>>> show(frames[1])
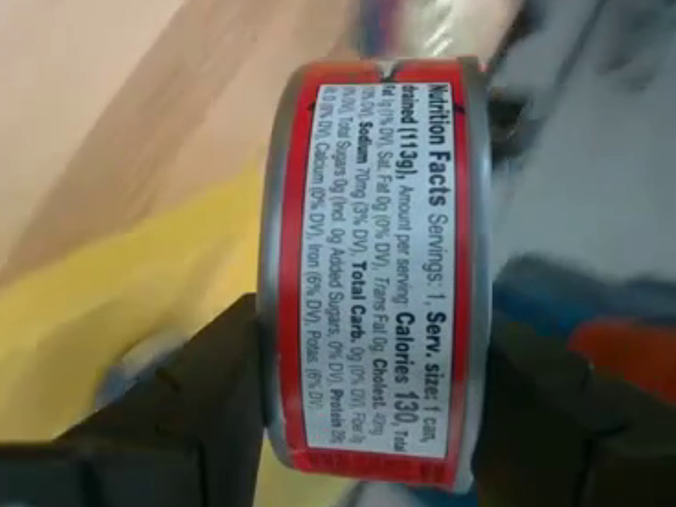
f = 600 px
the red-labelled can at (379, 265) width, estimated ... 33 millimeters.
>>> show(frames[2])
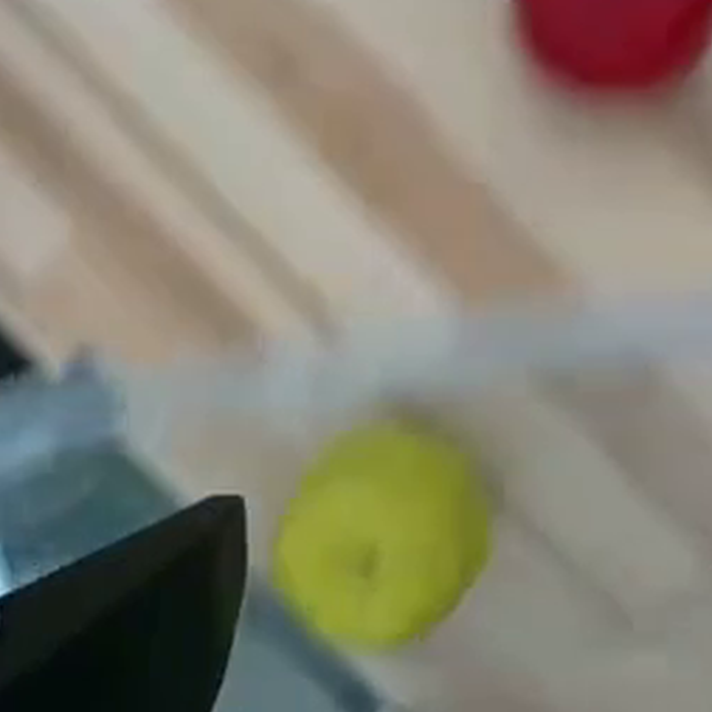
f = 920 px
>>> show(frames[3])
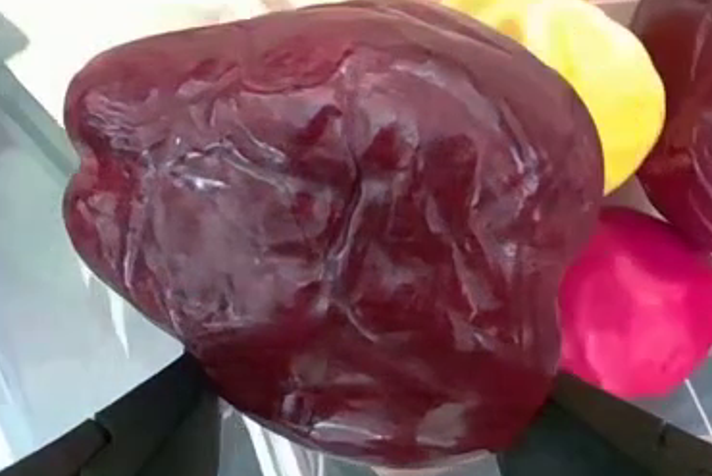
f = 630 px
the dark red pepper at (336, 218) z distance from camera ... 80 millimeters.
